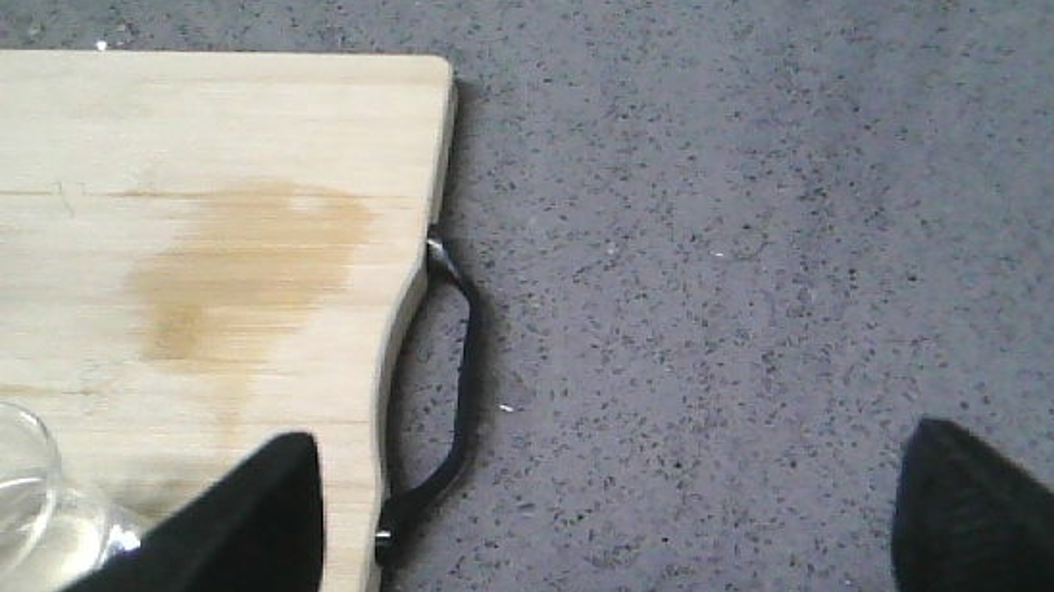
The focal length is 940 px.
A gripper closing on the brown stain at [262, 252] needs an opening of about 8 centimeters.
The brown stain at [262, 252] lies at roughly 31 centimeters from the camera.
